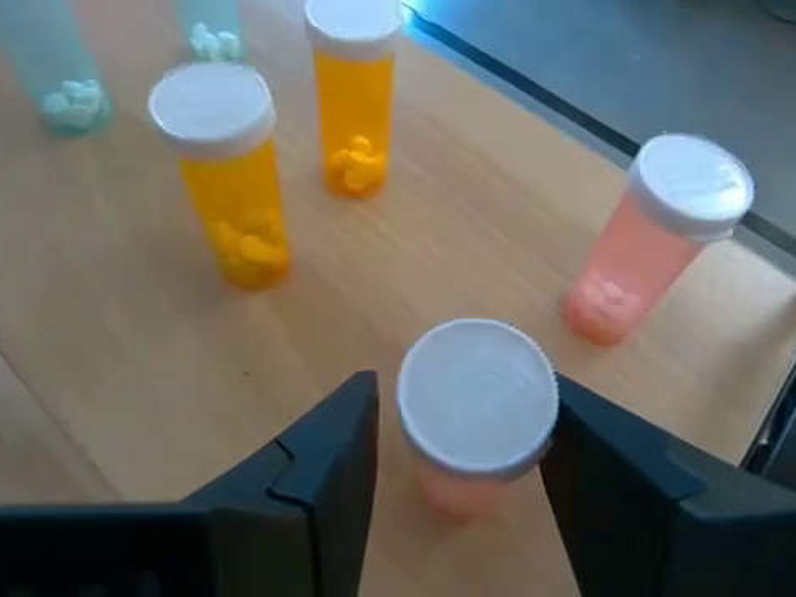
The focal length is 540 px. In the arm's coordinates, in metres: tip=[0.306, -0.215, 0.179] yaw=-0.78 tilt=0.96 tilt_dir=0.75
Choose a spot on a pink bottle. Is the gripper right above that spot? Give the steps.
Pink bottle: pixel (475, 403)
Where the gripper would land: (464, 390)
Offset right in the image ≈ -0.002 m
Offset up in the image ≈ -0.012 m
Image right, in the arm's axes = (cos(yaw), sin(yaw)) = (cos(-0.78), sin(-0.78)) = (0.711, -0.703)
Image up, in the arm's axes = (-sin(yaw), cos(yaw)) = (0.703, 0.711)
Move = offset right · image right + offset up · image up = -0.002 · (0.711, -0.703) + (-0.012) · (0.703, 0.711) = (-0.010, -0.007) m
New position = tip + move = (0.306, -0.215) + (-0.010, -0.007) = (0.296, -0.222) m
Length of the move = √((-0.010)² + (-0.007)²) = 0.012 m
Lined up (within 0.02 m)? 0.012 < 0.02, so yes
